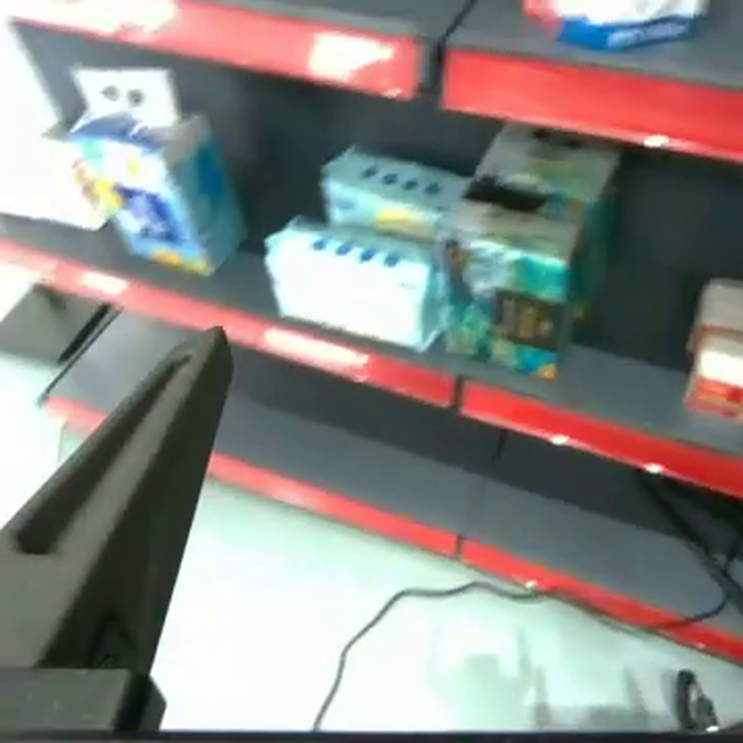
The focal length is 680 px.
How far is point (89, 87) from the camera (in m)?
0.772
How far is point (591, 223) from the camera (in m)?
0.682
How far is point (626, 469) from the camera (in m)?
1.093
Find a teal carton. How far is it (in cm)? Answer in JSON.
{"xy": [521, 261], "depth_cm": 64.5}
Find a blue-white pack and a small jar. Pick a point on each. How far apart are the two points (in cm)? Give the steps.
Blue-white pack: pixel (364, 261), depth ≈ 76.0 cm
Small jar: pixel (733, 353), depth ≈ 69.8 cm
Offset across the image ≈ 40.1 cm
Depth offset = 76.0 - 69.8 = 6.2 cm
Straight-line distance = sqrt(offset across the image^2 + depth offset^2) = sqrt(40.1^2 + 6.2^2) = 40.6 cm
